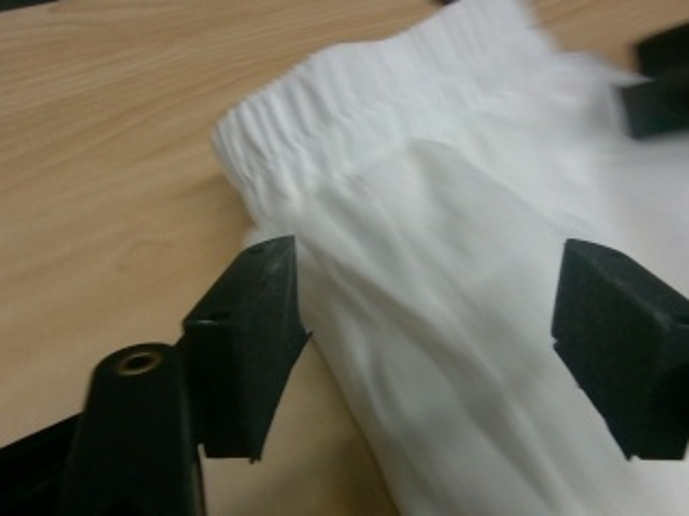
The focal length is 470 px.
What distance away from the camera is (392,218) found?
0.180 meters

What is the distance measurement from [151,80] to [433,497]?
9.18 inches

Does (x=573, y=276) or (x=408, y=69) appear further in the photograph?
(x=408, y=69)

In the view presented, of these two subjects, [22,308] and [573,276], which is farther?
[22,308]

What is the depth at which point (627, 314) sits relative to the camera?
7.3 cm

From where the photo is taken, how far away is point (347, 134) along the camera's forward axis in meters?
0.194

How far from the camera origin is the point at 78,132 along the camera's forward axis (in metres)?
0.225

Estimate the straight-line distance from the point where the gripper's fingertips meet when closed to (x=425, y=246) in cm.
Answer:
6.5

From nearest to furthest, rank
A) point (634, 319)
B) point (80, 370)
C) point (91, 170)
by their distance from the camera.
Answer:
1. point (634, 319)
2. point (80, 370)
3. point (91, 170)

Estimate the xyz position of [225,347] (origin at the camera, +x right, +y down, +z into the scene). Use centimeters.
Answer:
(-1.7, 1.3, 7.1)

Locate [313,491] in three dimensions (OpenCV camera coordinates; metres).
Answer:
(-0.009, 0.071, 0.142)

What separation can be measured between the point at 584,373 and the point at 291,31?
0.258 meters

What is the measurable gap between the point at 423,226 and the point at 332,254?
38 millimetres

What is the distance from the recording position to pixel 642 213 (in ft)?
0.632

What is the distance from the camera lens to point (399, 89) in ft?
0.678

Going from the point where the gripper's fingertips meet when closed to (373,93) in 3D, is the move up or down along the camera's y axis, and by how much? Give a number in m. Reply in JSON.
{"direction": "up", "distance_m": 0.079}

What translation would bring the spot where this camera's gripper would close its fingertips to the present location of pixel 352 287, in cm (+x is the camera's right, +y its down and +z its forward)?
(-1.7, 0.3, 5.3)

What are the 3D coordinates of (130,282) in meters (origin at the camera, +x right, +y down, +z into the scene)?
(-0.079, 0.009, 0.181)

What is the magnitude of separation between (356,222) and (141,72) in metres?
0.155

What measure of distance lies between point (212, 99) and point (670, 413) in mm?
232

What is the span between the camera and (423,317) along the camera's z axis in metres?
0.161

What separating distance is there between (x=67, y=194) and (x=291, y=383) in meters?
0.127

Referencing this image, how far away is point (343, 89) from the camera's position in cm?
19.8

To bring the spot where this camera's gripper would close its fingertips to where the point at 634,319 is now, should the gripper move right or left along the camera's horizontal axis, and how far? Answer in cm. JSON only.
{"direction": "right", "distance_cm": 2.7}

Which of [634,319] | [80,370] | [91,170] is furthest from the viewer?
[91,170]

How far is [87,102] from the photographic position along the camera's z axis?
0.777ft
